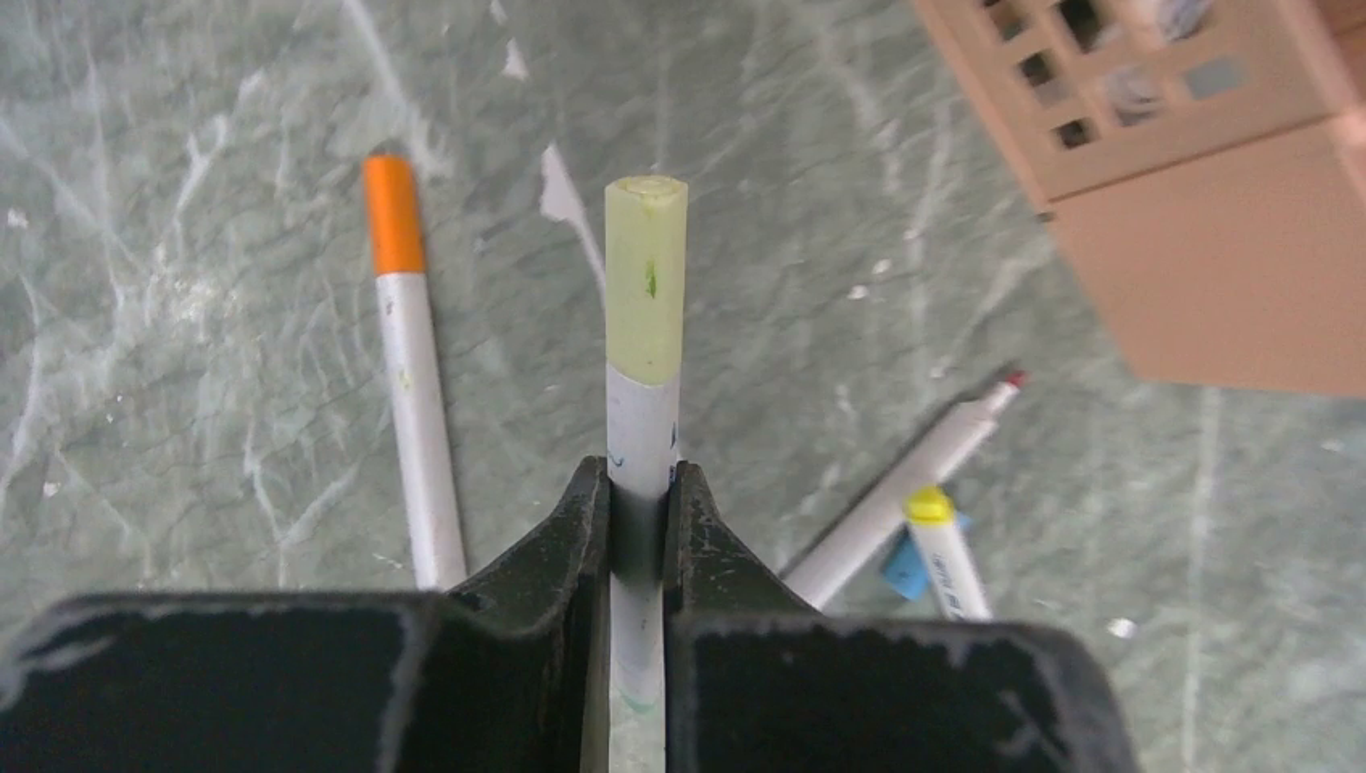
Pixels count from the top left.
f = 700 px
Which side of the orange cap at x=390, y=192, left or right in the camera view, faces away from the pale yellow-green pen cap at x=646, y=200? left
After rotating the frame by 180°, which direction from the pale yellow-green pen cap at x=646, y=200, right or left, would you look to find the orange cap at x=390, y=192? right
